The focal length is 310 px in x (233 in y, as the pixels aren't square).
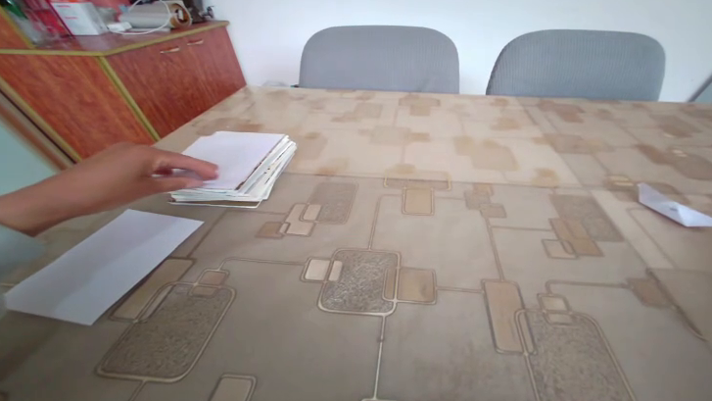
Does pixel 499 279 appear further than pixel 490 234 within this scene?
No

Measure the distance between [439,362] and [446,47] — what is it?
30.93 inches

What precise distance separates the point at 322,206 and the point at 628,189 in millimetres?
406

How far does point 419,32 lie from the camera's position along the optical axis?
25.49 inches

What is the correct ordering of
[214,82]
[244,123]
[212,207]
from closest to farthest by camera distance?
[212,207], [244,123], [214,82]

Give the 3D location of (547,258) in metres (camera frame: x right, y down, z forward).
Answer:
(0.192, 0.076, 0.309)

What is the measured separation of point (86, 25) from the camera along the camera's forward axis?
3.660 ft

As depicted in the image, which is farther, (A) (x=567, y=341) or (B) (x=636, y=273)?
(B) (x=636, y=273)

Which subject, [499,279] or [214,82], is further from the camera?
[214,82]

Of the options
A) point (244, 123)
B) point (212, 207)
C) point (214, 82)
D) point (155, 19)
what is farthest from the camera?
point (214, 82)

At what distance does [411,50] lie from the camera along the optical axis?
66.9cm

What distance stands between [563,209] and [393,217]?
8.25 inches

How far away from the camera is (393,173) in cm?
43.0

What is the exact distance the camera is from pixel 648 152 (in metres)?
0.440

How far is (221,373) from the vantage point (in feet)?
0.857

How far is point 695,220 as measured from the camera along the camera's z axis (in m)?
0.319

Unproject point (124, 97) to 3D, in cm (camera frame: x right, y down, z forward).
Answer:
(-80.1, -48.1, 110.1)

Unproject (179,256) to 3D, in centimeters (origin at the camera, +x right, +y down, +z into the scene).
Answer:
(-17.1, 6.8, 34.2)

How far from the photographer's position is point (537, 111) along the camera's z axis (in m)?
0.573

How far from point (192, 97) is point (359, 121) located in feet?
3.797

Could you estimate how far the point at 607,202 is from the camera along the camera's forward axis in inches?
14.31

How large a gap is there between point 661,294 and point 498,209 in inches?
6.67

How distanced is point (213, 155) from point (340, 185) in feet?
0.561
